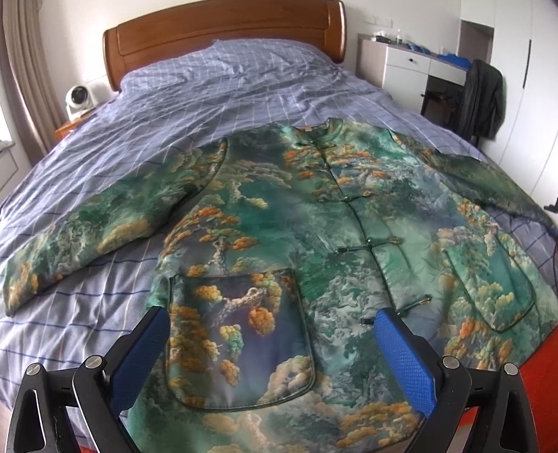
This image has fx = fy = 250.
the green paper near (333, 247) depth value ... Not in the image
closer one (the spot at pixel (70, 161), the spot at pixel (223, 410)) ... The spot at pixel (223, 410)
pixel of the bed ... (233, 85)
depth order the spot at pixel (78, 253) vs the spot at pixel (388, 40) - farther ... The spot at pixel (388, 40)
